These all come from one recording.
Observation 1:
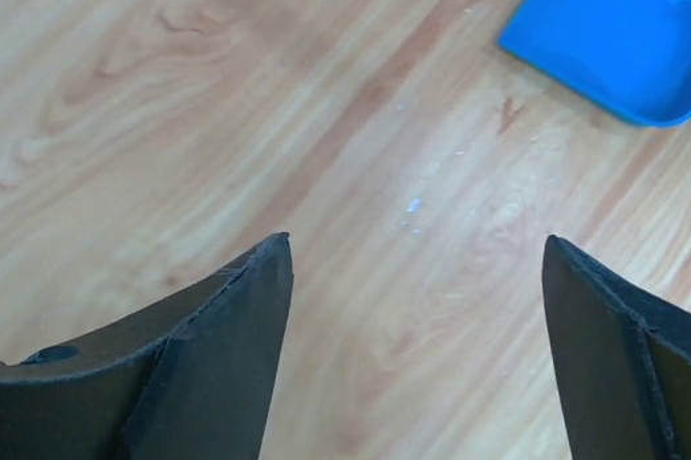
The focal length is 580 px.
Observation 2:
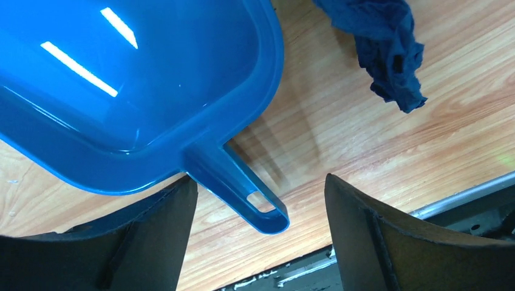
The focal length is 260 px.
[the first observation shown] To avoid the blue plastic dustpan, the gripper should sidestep left.
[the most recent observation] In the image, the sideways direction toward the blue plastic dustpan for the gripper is left.
